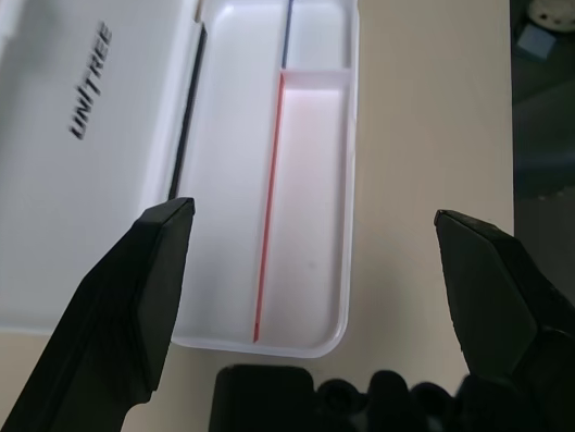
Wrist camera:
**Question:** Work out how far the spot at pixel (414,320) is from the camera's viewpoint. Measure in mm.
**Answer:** About 183mm.

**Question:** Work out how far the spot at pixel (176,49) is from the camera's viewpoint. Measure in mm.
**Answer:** About 223mm.

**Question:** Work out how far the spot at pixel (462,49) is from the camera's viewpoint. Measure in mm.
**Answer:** About 222mm.

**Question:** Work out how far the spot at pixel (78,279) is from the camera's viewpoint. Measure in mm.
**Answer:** About 164mm.

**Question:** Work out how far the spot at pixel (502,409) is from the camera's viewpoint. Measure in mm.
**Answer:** About 61mm.

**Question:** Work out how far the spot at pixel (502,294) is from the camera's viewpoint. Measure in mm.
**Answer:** About 86mm.

